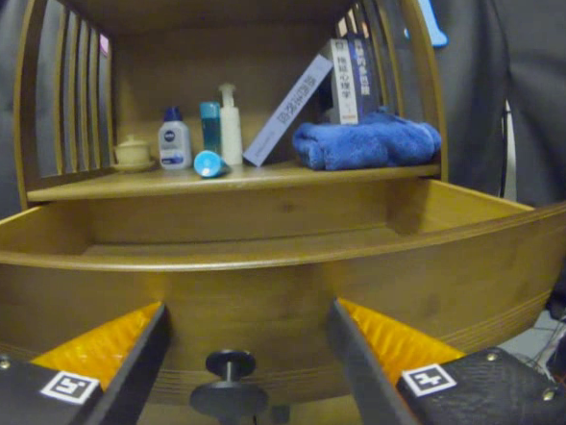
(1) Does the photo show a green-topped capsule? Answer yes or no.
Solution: No
(2) The small ceramic jar is less than 100 centimetres from camera, true? Answer yes or no. Not visible? Then just say 'none'.
Solution: Yes
(3) Find a white-and-blue bottle and give the pixel. Not visible? Then just say 'none'.
Solution: (175, 141)
(4) Where in the image do you see the folded blue towel, and how far from the camera (in cm)? Not visible? Then just say 'none'.
Solution: (364, 143), 35 centimetres
